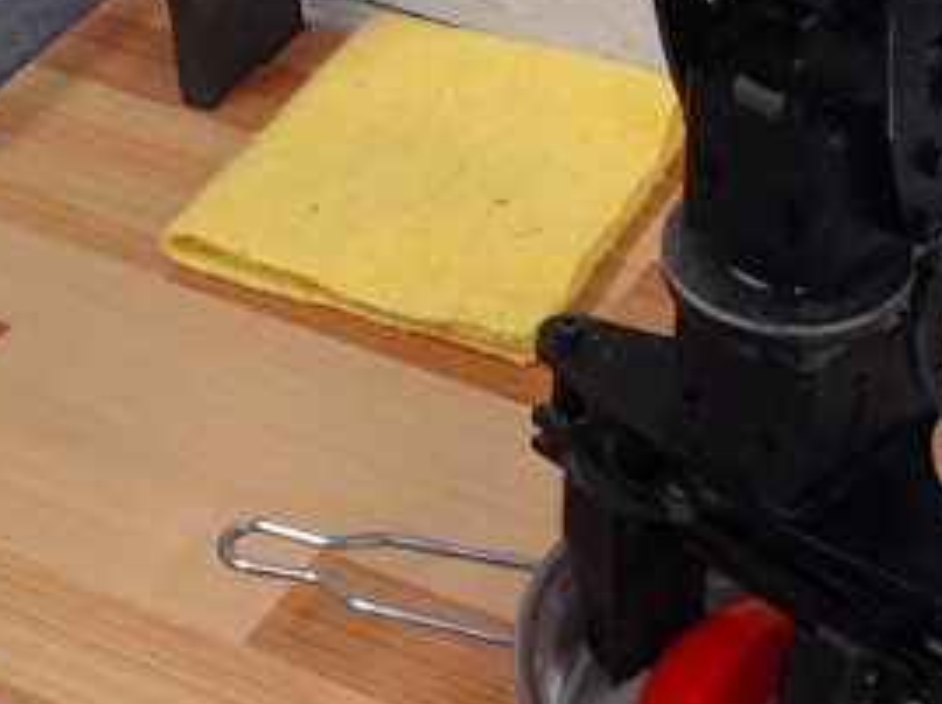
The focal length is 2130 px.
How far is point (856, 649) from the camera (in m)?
0.352
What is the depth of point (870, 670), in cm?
35.3
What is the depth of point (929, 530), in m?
0.352
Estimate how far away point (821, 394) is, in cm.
33.5
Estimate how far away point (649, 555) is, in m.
0.399
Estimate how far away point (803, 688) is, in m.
0.365
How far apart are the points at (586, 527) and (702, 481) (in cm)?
3.6
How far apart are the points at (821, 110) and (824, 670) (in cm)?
10.3
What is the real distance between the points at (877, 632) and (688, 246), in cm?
7.3
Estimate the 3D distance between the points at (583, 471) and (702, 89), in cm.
9.1
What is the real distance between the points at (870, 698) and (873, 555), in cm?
2.7
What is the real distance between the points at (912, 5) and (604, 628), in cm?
15.9
